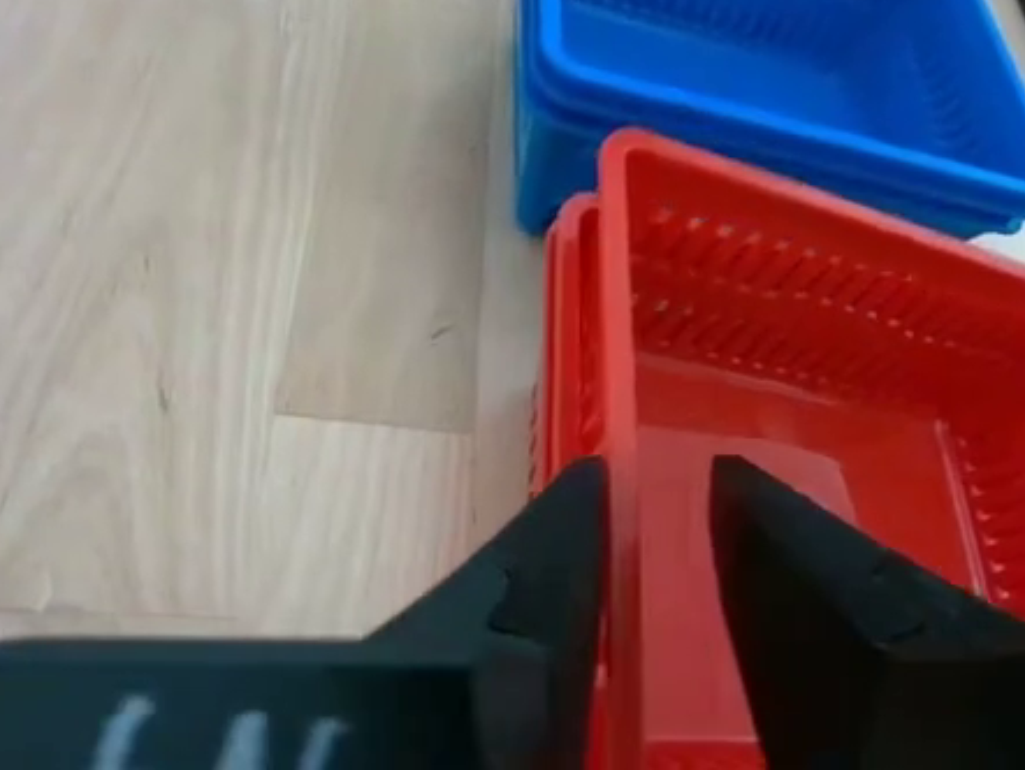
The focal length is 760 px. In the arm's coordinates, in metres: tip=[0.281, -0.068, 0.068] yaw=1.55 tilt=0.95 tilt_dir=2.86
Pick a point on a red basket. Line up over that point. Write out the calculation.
Red basket: pixel (789, 332)
Going straight down, the gripper lands at: (514, 601)
Gap right in the picture: about 0.057 m
Gap up in the picture: about 0.063 m
Picture right, in the arm's axes = (cos(yaw), sin(yaw)) = (cos(1.55), sin(1.55)) = (0.021, 1.000)
Picture up, in the arm's axes = (-sin(yaw), cos(yaw)) = (-1.000, 0.021)
Move = gap right * picture right + gap up * picture up = 0.057 * (0.021, 1.000) + 0.063 * (-1.000, 0.021) = (-0.062, 0.058) m
Target = tip + move = (0.281, -0.068) + (-0.062, 0.058) = (0.219, -0.010) m
Length of the move = sqrt((-0.062)^2 + 0.058^2) = 0.085 m
Lined up before the move (within 0.02 m)? 0.085 >= 0.02, so no
